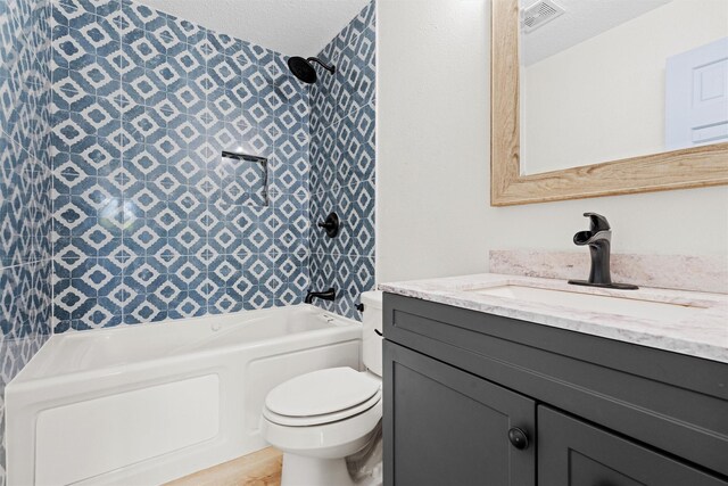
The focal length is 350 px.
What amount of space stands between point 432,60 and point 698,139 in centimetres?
112

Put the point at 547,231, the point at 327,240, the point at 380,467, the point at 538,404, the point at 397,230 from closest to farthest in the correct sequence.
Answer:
the point at 538,404 → the point at 547,231 → the point at 380,467 → the point at 397,230 → the point at 327,240

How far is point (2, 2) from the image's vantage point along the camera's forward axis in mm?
1192

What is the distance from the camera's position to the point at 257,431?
5.79 ft

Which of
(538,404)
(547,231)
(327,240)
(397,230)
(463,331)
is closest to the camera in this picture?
(538,404)

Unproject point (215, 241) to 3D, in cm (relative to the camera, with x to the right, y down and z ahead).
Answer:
(-102, -1, 238)

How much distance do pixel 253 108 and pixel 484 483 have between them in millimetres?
2556

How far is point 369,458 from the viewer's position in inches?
60.4

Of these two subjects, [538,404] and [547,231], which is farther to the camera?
[547,231]

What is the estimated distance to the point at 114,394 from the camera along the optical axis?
143 centimetres

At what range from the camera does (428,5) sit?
1.70 m

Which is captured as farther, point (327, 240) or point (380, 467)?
point (327, 240)

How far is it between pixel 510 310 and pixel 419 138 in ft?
4.10

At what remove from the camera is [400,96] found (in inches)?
74.1

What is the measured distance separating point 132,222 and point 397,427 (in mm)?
1974

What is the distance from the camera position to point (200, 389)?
1620mm

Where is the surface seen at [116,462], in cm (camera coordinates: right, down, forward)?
(-102, 91, 143)

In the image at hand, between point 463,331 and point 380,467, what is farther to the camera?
point 380,467

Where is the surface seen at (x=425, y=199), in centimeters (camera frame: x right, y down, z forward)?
(31, -21, 172)

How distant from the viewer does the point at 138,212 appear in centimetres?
212

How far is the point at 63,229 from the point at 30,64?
0.83 m

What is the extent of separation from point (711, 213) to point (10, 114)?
7.42 feet

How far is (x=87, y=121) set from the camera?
77.7 inches
